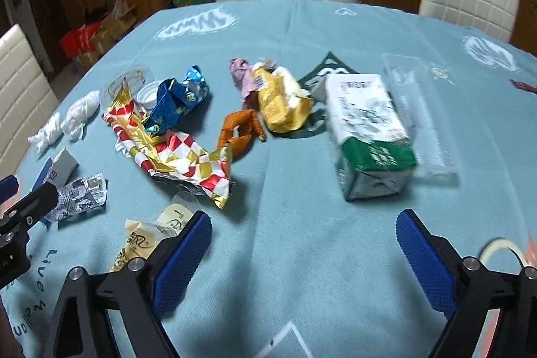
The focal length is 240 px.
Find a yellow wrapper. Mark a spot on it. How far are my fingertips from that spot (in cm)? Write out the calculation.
Where the fingertips would meet: pixel (305, 217), depth ≈ 12.9 cm
Yellow wrapper: pixel (285, 103), depth ≈ 20.7 cm
Ahead = object depth - fingertip depth = 20.7 - 12.9 = 7.8 cm
Right of the fingertips ≈ -1.7 cm
Down from the fingertips ≈ -7.6 cm
Total distance = √(ahead² + right² + down²) = √(7.8² + (-1.7)² + (-7.6)²) = 11.0 cm
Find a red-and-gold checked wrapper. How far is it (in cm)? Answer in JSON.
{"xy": [171, 155], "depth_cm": 18.4}
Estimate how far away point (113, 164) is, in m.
0.181
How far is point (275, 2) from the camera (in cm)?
45.4
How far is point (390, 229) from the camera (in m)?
0.157
